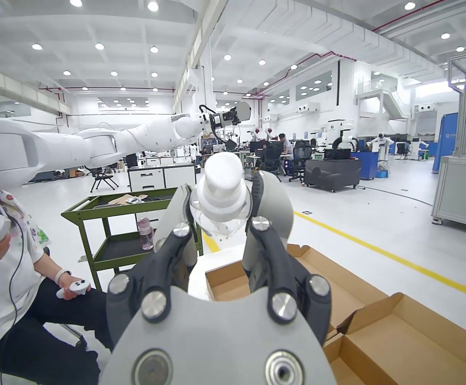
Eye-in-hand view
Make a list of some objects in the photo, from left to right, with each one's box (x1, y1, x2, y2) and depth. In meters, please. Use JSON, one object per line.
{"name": "green utility cart", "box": [62, 188, 203, 290], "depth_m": 1.116}
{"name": "white drawer cabinet", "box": [129, 168, 165, 191], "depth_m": 1.816}
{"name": "pink water bottle", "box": [137, 217, 154, 250], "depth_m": 1.150}
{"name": "white drawer cabinet", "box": [164, 166, 196, 188], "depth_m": 1.913}
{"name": "cardboard box", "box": [206, 244, 387, 331], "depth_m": 0.500}
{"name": "black office chair", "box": [260, 147, 281, 182], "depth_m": 4.397}
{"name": "black office chair", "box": [289, 141, 312, 182], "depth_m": 4.005}
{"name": "black office chair", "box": [396, 143, 409, 160], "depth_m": 4.575}

